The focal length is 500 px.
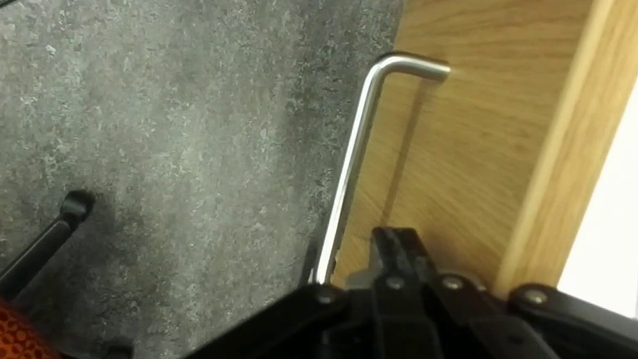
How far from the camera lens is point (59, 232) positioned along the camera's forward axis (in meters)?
0.884

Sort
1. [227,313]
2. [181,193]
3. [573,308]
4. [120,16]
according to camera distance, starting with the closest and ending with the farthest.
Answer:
[573,308], [120,16], [181,193], [227,313]

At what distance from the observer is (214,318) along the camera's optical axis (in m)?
1.055

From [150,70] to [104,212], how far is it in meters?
0.292

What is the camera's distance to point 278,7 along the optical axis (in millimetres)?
918

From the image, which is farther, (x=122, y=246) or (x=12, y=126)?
(x=122, y=246)

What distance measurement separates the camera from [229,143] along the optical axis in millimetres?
968

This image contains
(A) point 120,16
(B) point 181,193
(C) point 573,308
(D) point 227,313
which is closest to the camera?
(C) point 573,308

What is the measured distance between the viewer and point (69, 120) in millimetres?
917

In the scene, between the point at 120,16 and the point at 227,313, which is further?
the point at 227,313

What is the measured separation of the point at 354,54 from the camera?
95.7 cm

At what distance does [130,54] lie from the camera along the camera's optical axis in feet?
2.965

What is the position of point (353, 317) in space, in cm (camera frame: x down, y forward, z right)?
(3.4, 12.1, 0.8)

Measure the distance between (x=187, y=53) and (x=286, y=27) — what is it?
189mm

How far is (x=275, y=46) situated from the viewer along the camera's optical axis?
934mm

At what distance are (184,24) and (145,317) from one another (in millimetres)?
597

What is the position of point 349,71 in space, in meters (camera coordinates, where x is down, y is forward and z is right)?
(-0.205, 0.963, 0.056)

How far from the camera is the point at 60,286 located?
992 millimetres

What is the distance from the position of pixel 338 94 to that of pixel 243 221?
0.316 meters

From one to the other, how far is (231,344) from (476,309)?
5.5 centimetres

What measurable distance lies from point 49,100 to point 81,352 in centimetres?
52.7

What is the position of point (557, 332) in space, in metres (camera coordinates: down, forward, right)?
(0.034, 0.113, 0.053)

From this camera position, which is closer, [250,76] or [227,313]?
[250,76]
